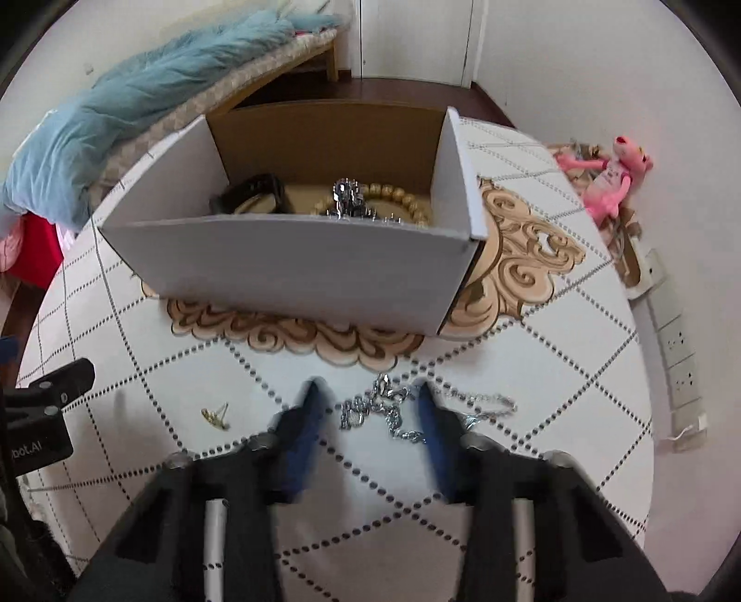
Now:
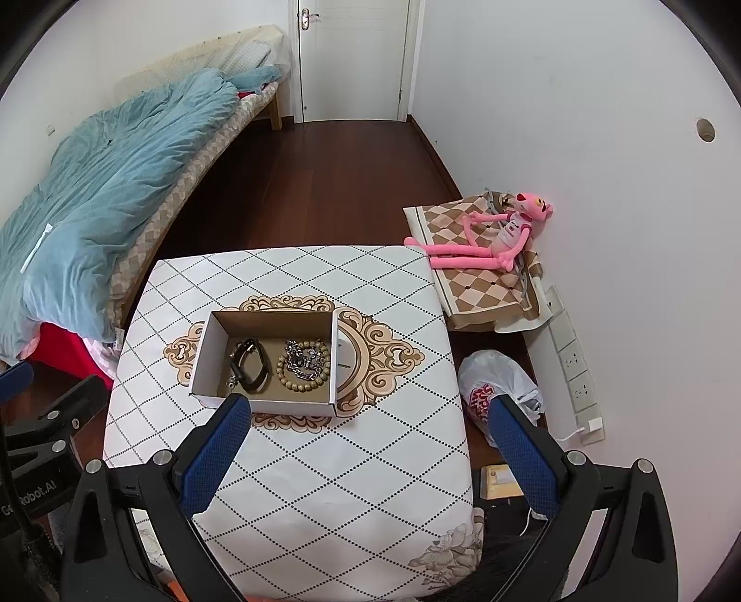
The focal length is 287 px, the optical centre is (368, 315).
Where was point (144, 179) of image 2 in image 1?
[175, 67]
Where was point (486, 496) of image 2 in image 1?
hidden
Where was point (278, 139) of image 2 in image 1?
[334, 88]
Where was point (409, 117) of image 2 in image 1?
[473, 84]
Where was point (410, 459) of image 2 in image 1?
[586, 451]
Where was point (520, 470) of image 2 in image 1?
on the gripper
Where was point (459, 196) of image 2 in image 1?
hidden
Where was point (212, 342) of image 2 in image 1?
[188, 162]
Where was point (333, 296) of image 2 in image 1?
hidden
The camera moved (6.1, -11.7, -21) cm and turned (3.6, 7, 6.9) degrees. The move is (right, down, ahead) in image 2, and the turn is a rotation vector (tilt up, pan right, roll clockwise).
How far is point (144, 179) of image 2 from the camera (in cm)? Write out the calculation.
In image 1: (175, 67)
Lens distortion: too large to triangulate
Estimated depth ≈ 52.1 cm
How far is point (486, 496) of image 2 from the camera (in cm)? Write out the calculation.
In image 1: hidden, so can't triangulate
Estimated depth ≈ 59.3 cm
